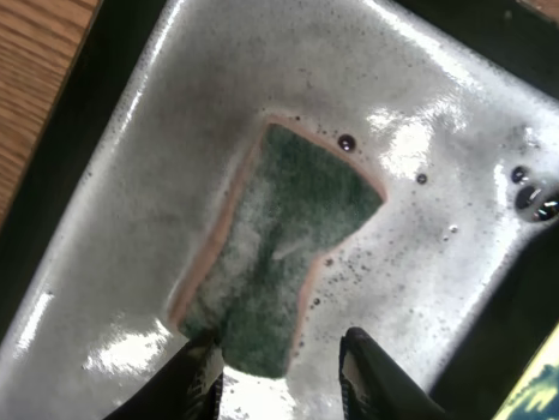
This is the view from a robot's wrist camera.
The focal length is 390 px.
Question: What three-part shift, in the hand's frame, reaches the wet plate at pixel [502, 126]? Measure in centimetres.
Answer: 8.9 cm right, 3.3 cm up, 8.5 cm forward

